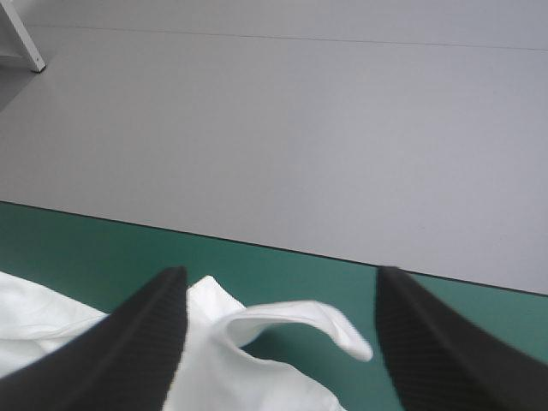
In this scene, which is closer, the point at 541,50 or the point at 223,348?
the point at 223,348

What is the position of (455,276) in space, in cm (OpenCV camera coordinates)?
(15.1, 7.5, 35.3)

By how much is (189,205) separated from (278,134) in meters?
0.132

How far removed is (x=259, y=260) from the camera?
1.239 ft

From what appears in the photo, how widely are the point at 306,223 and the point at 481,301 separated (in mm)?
158

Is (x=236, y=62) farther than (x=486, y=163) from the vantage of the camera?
Yes

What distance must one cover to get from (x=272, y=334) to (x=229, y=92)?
1.057 ft

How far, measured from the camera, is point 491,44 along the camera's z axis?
0.559m

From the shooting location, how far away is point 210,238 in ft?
1.310

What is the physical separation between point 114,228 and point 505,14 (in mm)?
591

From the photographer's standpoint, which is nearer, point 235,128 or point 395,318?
point 395,318

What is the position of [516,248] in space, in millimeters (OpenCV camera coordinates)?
(208, 54, 364)

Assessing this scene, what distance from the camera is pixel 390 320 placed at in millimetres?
108

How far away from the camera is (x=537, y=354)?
306mm

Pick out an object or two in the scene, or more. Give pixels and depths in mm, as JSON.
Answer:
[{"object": "T-shirt", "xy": [240, 368], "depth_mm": 304}]

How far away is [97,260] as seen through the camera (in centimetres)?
39.3

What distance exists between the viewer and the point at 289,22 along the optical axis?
25.41 inches

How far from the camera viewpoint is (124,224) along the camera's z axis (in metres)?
0.419
